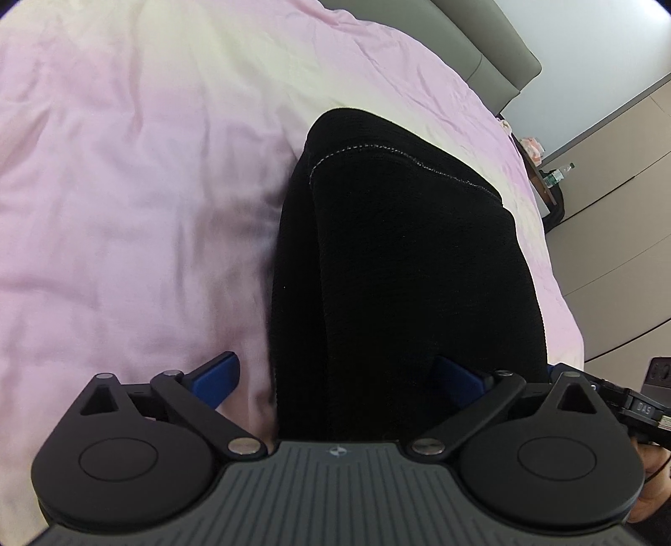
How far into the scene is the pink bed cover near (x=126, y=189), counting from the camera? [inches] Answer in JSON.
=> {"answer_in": 5.5}
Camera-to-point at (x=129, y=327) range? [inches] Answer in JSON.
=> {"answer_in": 4.7}
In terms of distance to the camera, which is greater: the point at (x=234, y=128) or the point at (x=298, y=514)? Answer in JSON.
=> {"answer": "point at (x=234, y=128)"}
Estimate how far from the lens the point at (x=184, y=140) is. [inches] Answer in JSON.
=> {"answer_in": 7.0}
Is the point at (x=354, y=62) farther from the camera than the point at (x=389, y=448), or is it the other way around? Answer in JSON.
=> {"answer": "point at (x=354, y=62)"}
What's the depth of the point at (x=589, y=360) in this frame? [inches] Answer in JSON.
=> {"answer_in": 46.2}
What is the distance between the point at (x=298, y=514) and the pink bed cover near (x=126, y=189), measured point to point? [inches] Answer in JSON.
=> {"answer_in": 6.8}
